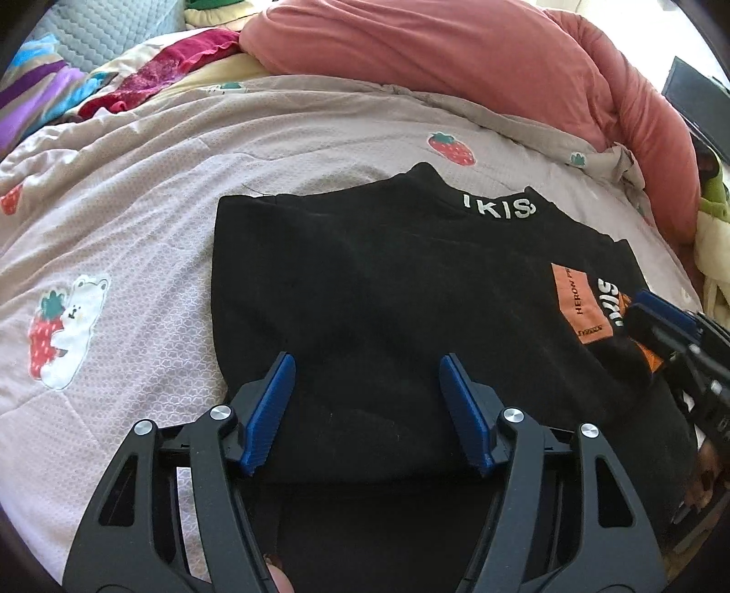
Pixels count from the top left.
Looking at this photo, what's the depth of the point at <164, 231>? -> 15.7 cm
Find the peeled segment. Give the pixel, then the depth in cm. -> I'd need a view that shows the peeled segment, and this one doesn't.
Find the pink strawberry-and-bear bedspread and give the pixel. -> <137, 219>
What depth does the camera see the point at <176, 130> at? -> 21.1 cm
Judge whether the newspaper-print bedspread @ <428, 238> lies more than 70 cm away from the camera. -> No newspaper-print bedspread in view, so I can't say.
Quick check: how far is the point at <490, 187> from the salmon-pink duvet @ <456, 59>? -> 22.8 cm
